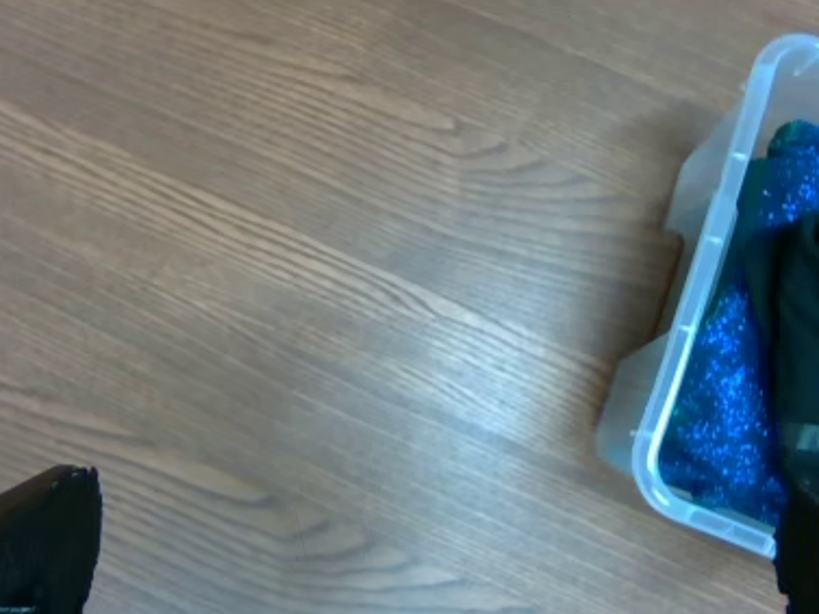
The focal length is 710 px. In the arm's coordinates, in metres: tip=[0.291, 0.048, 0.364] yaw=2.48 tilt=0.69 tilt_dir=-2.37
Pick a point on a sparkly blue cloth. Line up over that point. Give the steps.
Sparkly blue cloth: pixel (815, 172)
Spot straight below the gripper: (365, 442)
Error right in the image ≈ 0.243 m
Error up in the image ≈ 0.152 m
Image right, in the arm's axes = (cos(yaw), sin(yaw)) = (cos(2.48), sin(2.48)) = (-0.789, 0.614)
Image up, in the arm's axes = (-sin(yaw), cos(yaw)) = (-0.614, -0.789)
Move = error right · image right + error up · image up = 0.243 · (-0.789, 0.614) + 0.152 · (-0.614, -0.789) = (-0.285, 0.029) m
New position = tip + move = (0.291, 0.048) + (-0.285, 0.029) = (0.006, 0.077) m
Distance to move = √((-0.285)² + 0.029²) = 0.286 m
Lined up to begin with (within 0.02 m)? 0.286 ≥ 0.02, so no
